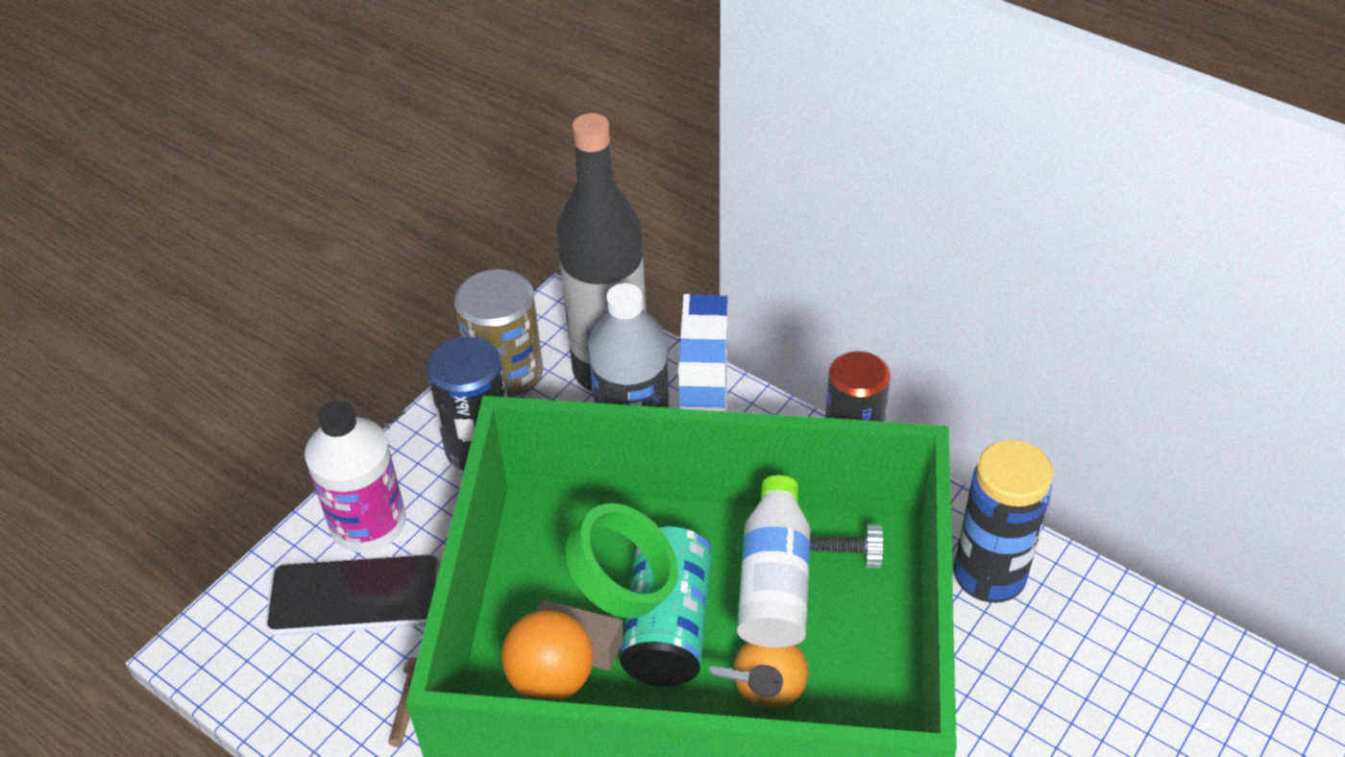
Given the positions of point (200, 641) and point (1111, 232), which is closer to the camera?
point (200, 641)

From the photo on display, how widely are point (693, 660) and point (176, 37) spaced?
2550mm

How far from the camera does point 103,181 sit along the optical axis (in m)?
2.94

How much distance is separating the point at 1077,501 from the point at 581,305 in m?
0.74

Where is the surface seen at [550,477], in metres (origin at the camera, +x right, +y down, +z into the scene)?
(-0.110, 0.090, 1.344)

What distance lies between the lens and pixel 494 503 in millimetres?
1306

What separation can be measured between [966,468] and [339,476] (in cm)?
90.2

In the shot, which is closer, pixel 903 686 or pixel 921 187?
pixel 903 686

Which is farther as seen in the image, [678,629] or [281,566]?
[281,566]

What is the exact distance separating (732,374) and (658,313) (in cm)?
121.8

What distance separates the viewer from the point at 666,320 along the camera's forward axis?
2.65m

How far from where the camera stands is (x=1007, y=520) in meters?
1.18

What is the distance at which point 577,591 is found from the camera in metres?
1.29

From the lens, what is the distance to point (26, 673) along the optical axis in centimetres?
220.0

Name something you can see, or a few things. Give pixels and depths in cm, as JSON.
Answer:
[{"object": "key", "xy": [755, 678], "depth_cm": 115.5}, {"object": "bolt", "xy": [854, 545], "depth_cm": 128.4}]

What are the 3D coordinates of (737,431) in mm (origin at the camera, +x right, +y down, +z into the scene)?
(56, 46, 1267)

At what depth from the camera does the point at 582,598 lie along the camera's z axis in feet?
4.21

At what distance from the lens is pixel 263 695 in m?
1.23
